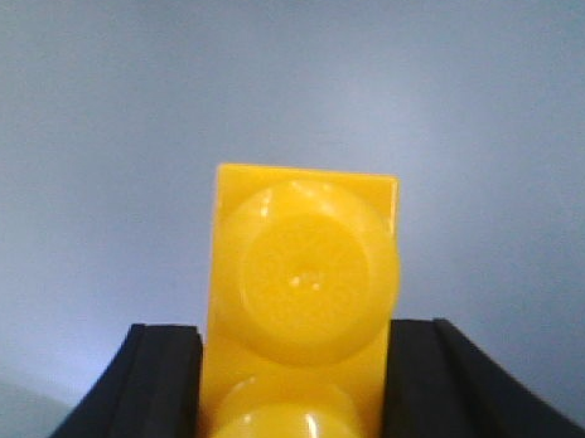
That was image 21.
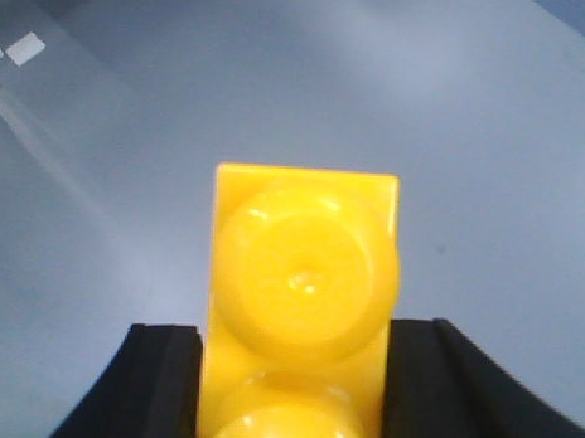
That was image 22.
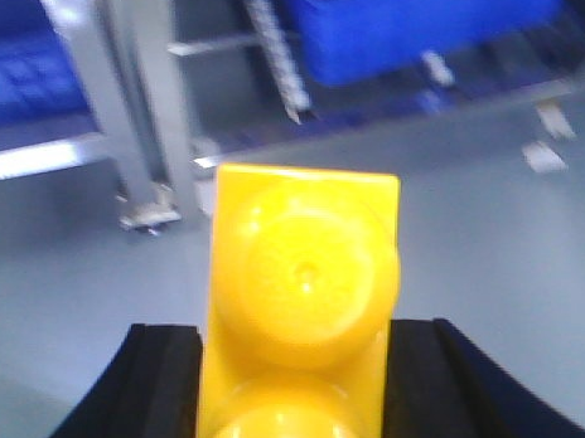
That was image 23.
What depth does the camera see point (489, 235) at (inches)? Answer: 47.4
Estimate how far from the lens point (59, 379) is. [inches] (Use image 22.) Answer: 40.3
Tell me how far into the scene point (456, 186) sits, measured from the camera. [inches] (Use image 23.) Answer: 48.6
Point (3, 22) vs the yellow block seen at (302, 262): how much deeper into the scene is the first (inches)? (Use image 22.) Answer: 45.7
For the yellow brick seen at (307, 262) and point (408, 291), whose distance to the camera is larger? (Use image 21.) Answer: point (408, 291)
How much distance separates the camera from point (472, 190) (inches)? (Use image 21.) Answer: 46.8
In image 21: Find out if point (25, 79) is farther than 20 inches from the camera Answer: Yes
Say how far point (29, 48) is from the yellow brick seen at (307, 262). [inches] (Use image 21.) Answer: 48.9
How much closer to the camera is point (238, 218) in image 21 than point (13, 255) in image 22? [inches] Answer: 38.5
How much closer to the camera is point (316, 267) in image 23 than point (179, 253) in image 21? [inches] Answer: 38.6
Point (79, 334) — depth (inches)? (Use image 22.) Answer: 41.5
